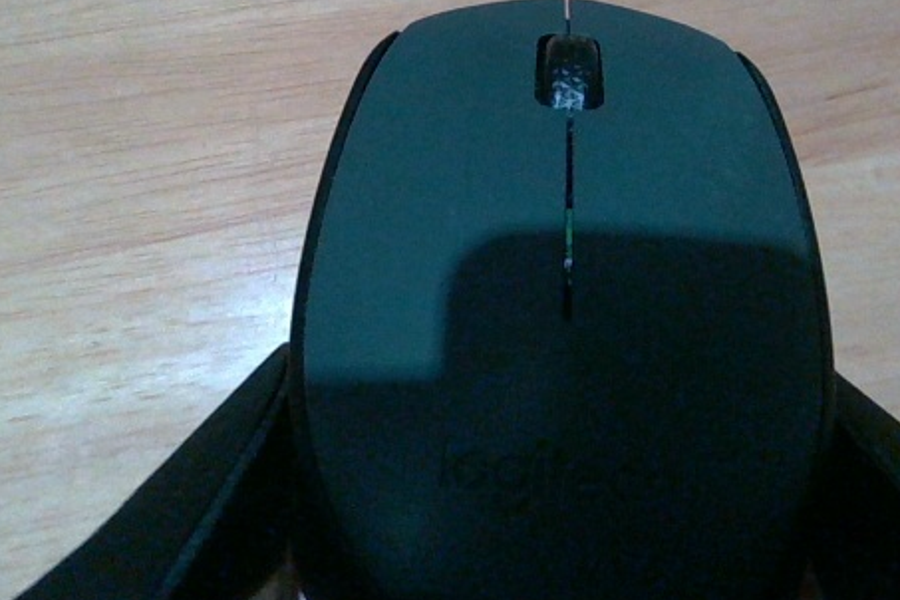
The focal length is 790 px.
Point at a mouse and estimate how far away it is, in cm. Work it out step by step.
Location: (561, 340)
Endpoints: (292, 328), (827, 325)
Size in the image = √((827 − 292)² + (328 − 325)²) = 535 px
Real size ≈ 5.4 cm
Distance = focal length × real size ÷ size in the image = 790 × 5.4 ÷ 535 = 8.0 cm
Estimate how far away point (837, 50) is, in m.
0.123
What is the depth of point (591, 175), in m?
0.085
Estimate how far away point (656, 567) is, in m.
0.070
